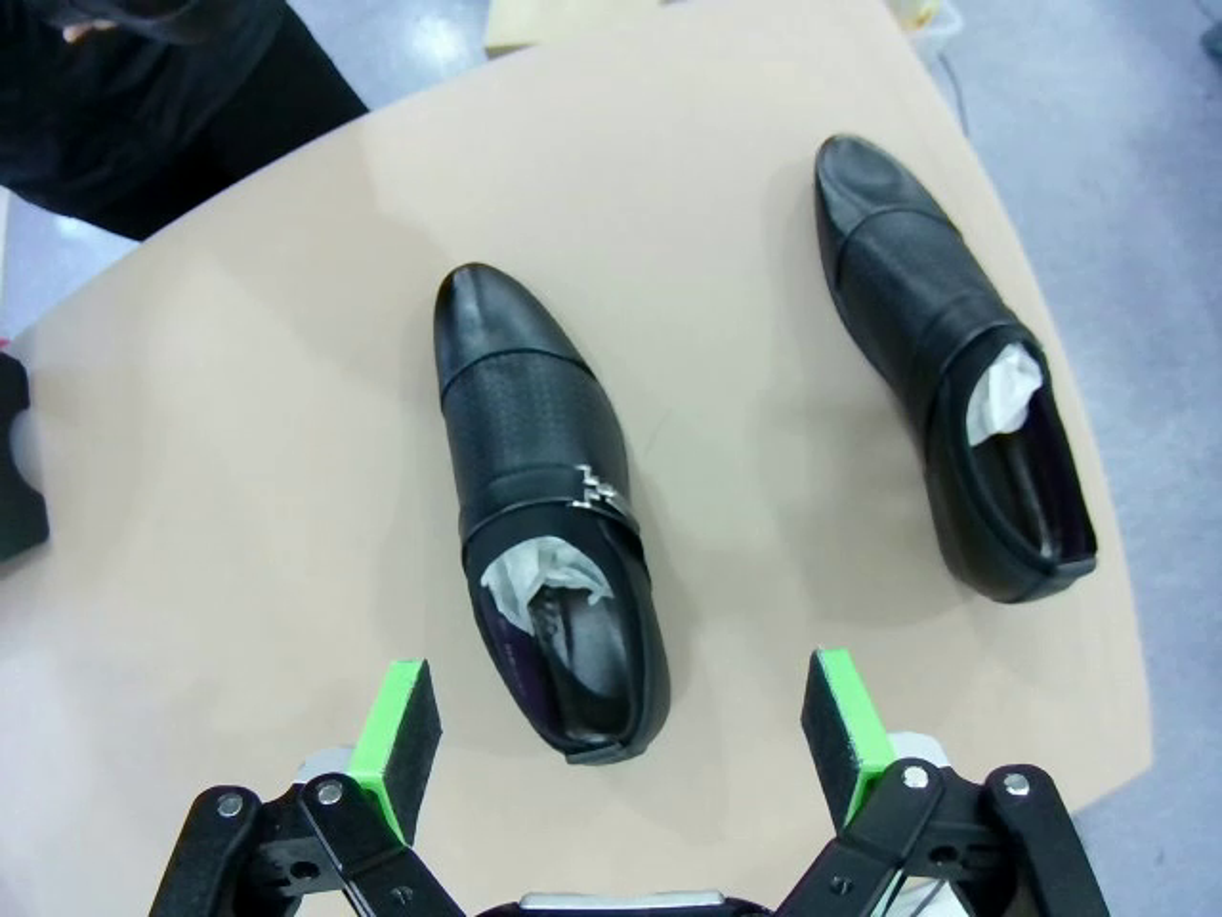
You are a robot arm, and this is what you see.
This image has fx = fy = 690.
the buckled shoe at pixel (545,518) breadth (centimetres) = 7.7
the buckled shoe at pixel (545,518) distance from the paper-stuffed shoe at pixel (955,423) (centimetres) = 18.6
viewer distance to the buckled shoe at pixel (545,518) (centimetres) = 29.5
